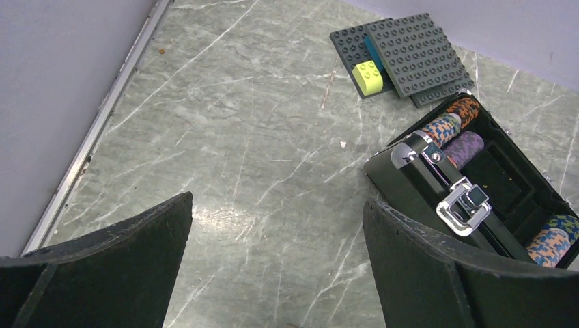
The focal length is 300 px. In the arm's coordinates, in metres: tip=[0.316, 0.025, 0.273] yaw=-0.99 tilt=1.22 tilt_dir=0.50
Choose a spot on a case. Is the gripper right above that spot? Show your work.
Case: at (467, 208)
Going straight down, the gripper lands at: (246, 240)
Offset right in the image ≈ 0.133 m
Offset up in the image ≈ 0.005 m
Image right, in the arm's axes = (cos(yaw), sin(yaw)) = (cos(-0.99), sin(-0.99)) = (0.549, -0.836)
Image up, in the arm's axes = (-sin(yaw), cos(yaw)) = (0.836, 0.549)
Move = offset right × image right + offset up × image up = 0.133 × (0.549, -0.836) + 0.005 × (0.836, 0.549) = (0.077, -0.108) m
Goal = tip + move = (0.316, 0.025) + (0.077, -0.108) = (0.393, -0.083) m
Length of the move = √(0.077² + (-0.108)²) = 0.133 m
Lined up (within 0.02 m)? 0.133 ≥ 0.02, so no
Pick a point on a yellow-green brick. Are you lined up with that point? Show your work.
Yellow-green brick: at (364, 72)
Going straight down, the gripper lands at: (246, 240)
Offset right in the image ≈ 0.170 m
Offset up in the image ≈ 0.258 m
Image right, in the arm's axes = (cos(yaw), sin(yaw)) = (cos(-0.99), sin(-0.99)) = (0.549, -0.836)
Image up, in the arm's axes = (-sin(yaw), cos(yaw)) = (0.836, 0.549)
Move = offset right × image right + offset up × image up = 0.170 × (0.549, -0.836) + 0.258 × (0.836, 0.549) = (0.309, 0.000) m
Goal = tip + move = (0.316, 0.025) + (0.309, 0.000) = (0.625, 0.025) m
Length of the move = √(0.309² + 0.000²) = 0.309 m
Lined up (within 0.02 m)? 0.309 ≥ 0.02, so no
